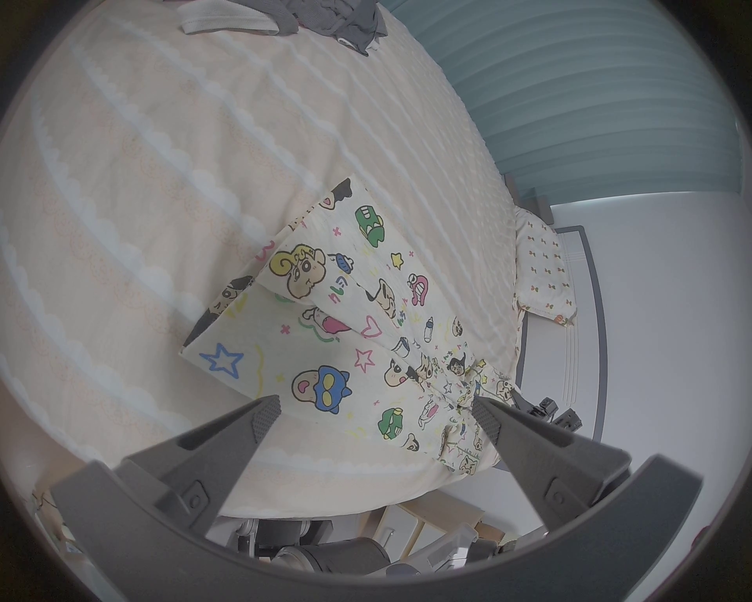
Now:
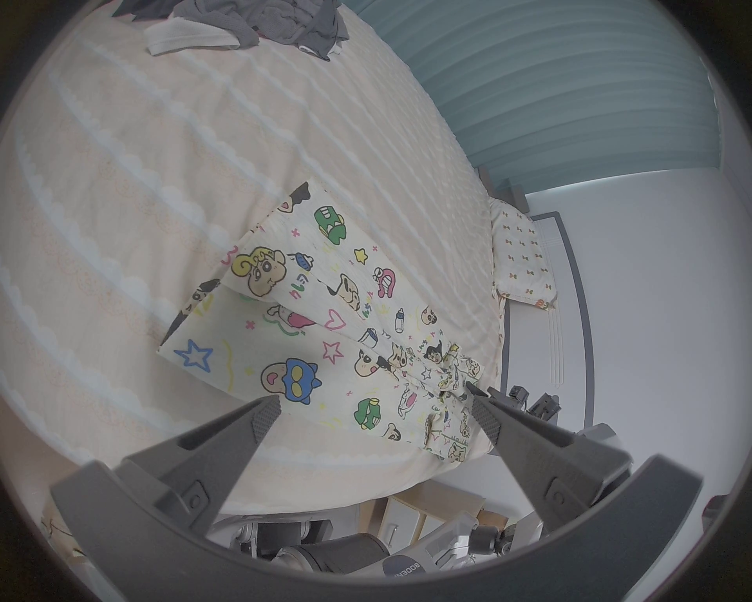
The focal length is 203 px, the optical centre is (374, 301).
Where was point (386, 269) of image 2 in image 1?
[420, 275]
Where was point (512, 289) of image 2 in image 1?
[532, 301]
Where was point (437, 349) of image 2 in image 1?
[461, 362]
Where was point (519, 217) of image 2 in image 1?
[544, 229]
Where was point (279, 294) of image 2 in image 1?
[317, 297]
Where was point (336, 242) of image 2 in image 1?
[375, 245]
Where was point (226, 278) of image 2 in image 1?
[262, 276]
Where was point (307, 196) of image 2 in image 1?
[349, 194]
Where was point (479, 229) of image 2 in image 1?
[505, 238]
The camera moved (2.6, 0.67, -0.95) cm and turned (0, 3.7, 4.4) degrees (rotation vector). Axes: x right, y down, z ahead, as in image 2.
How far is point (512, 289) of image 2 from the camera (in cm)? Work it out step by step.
Same point in image 1: (532, 301)
Lens distortion: too large to triangulate
Depth by eye ≈ 85.8 cm
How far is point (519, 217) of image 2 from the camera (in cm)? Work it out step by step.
Same point in image 1: (544, 229)
Lens distortion: too large to triangulate
Depth by eye ≈ 101.2 cm
